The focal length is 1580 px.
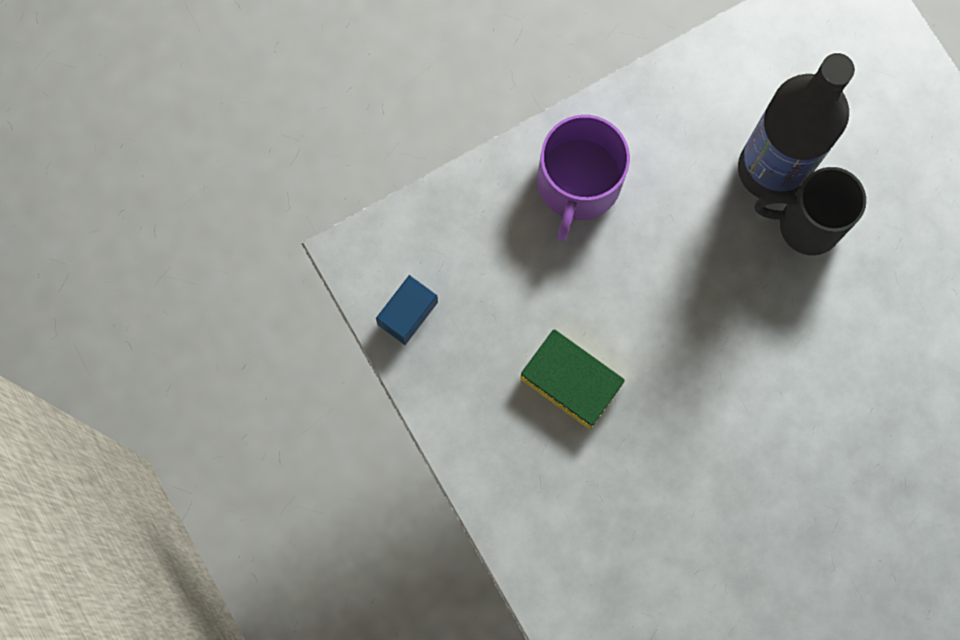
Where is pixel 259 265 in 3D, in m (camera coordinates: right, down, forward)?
(-0.334, -0.083, 2.392)

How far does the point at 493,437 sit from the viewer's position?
1.641m

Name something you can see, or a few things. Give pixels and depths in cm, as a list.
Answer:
- block (407,310): 162.7 cm
- bottle (797,129): 149.8 cm

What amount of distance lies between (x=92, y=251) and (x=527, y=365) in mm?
1010

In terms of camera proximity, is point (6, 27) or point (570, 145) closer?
point (570, 145)

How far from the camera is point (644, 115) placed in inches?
67.44

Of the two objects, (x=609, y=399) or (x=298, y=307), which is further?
(x=298, y=307)

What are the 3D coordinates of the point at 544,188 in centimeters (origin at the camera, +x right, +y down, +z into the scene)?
(6.8, -13.8, 165.5)

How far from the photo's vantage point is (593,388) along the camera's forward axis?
1.620 m

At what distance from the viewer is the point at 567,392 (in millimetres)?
1619

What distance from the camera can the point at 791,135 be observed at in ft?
4.944

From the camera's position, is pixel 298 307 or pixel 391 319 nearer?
pixel 391 319

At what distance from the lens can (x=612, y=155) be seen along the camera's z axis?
1.697 metres

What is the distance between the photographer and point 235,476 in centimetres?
232.9

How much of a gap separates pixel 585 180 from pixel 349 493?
2.660 feet

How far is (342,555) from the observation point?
7.570ft

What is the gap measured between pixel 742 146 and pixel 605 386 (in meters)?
0.312

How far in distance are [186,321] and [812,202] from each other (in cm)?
105.8
